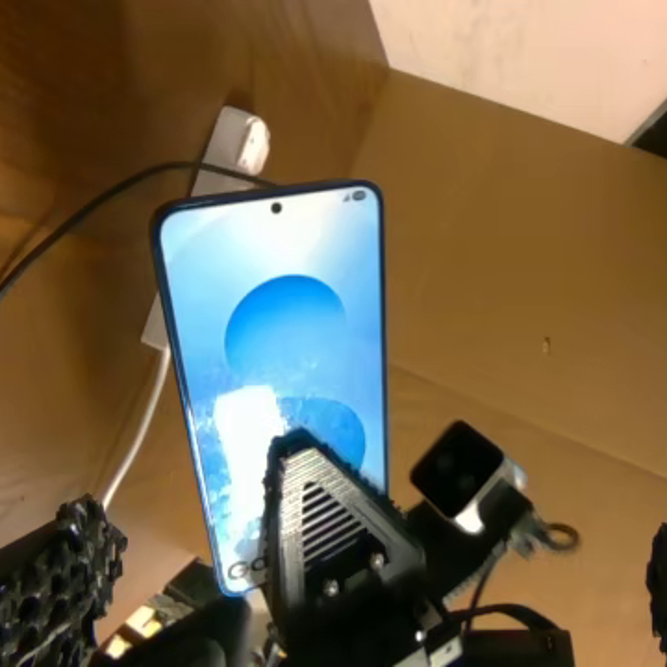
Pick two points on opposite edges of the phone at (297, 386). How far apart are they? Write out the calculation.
Actual span ≈ 7.3 cm
Opposite edges: (181, 400), (384, 376)
Span in pixels = √((384 - 181)² + (400 - 376)²) = 204 px
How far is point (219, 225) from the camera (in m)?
0.18
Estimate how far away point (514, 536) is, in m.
0.28
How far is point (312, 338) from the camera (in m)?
0.21
